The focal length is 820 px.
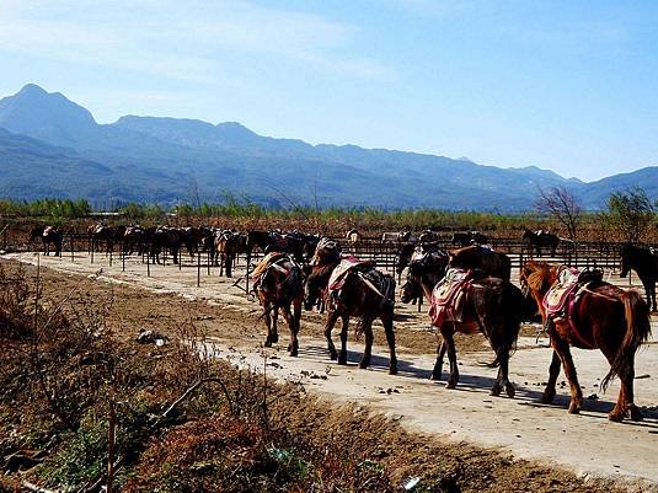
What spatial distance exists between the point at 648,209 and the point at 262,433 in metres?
39.1

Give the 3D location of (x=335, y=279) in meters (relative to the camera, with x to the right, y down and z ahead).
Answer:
(0.10, 0.51, 12.69)

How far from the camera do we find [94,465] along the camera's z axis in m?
9.20

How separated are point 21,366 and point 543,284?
7777mm

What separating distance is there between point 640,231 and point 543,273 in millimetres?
35631

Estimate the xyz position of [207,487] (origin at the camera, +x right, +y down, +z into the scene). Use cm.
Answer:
(-121, 240, 820)

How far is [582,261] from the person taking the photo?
32.7m

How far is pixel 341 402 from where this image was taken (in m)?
10.1

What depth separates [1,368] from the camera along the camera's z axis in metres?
12.6

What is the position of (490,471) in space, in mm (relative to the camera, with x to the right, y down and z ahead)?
(1512, 2112, 7684)

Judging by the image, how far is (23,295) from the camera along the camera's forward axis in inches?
617

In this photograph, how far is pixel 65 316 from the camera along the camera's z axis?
1508cm

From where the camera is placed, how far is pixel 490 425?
349 inches

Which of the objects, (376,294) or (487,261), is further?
(487,261)

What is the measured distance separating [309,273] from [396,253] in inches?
448

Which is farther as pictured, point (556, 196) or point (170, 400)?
point (556, 196)

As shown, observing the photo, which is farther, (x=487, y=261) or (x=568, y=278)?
(x=487, y=261)

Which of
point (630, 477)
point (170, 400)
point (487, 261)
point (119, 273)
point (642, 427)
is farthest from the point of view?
point (119, 273)

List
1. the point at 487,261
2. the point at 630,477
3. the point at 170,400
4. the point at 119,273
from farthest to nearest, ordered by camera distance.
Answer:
the point at 119,273 > the point at 487,261 > the point at 170,400 > the point at 630,477

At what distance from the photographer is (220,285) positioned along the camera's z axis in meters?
25.7

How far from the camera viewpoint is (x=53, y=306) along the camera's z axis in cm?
1609

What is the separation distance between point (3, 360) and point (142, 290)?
1059 cm

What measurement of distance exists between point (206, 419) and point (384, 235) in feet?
81.5
